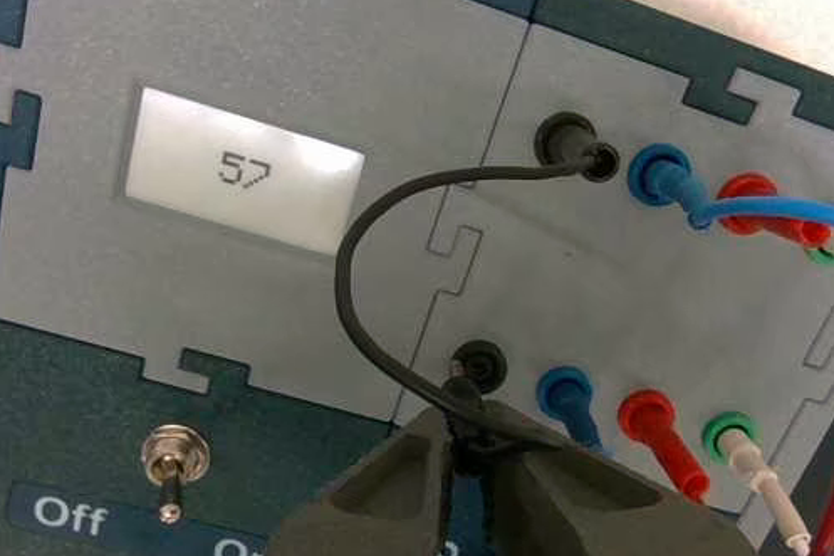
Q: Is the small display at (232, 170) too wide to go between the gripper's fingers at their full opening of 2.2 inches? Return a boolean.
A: False
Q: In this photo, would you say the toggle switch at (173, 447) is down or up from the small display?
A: down
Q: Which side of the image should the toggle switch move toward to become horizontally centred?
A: right
